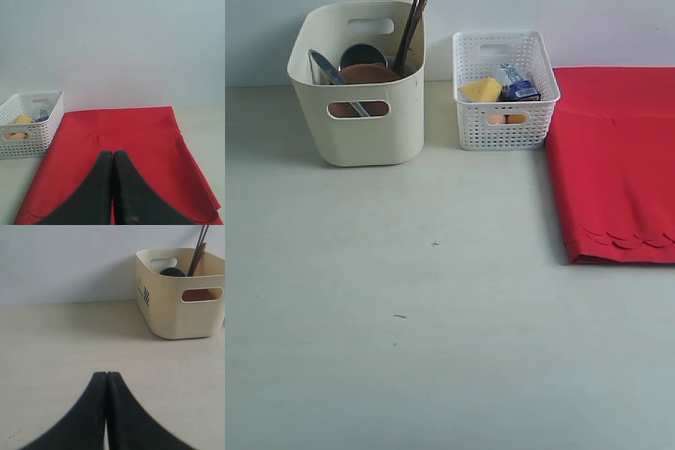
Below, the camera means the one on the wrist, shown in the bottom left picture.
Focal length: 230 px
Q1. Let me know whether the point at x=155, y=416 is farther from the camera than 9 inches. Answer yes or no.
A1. yes

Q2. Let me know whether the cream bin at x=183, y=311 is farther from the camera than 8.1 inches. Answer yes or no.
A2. yes

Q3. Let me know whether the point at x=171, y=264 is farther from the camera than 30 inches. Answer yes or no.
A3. no

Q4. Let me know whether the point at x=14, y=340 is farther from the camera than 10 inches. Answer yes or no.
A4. yes

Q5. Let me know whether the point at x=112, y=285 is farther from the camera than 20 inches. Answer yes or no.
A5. yes

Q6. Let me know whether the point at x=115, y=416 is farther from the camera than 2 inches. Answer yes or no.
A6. yes

